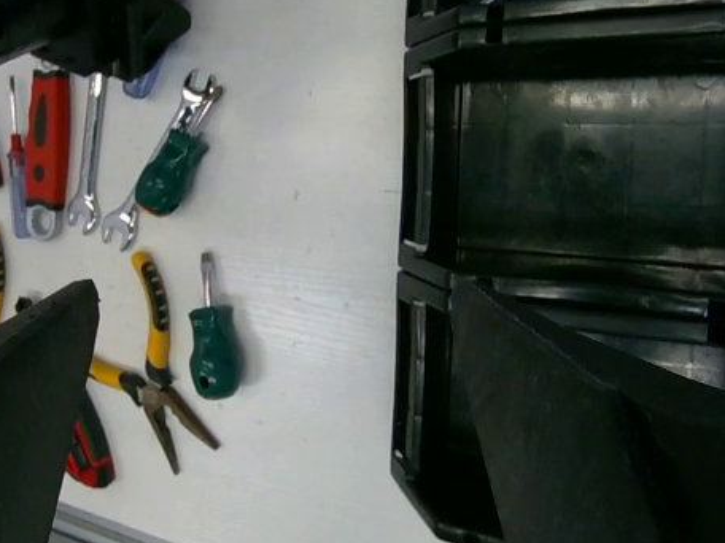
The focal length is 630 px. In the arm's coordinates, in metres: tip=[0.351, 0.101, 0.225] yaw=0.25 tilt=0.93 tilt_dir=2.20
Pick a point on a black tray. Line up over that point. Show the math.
Black tray: at (590, 19)
Going straight down, the gripper lands at: (449, 238)
Gap right in the image ≈ 0.071 m
Gap up in the image ≈ 0.094 m
Image right, in the arm's axes = (cos(yaw), sin(yaw)) = (cos(0.25), sin(0.25)) = (0.969, 0.247)
Image up, in the arm's axes = (-sin(yaw), cos(yaw)) = (-0.247, 0.969)
Move = gap right × image right + gap up × image up = 0.071 × (0.969, 0.247) + 0.094 × (-0.247, 0.969) = (0.046, 0.109) m
Target = tip + move = (0.351, 0.101) + (0.046, 0.109) = (0.397, 0.210) m
Length of the move = √(0.046² + 0.109²) = 0.118 m
Lined up before moving (within 0.02 m)? 0.118 ≥ 0.02, so no
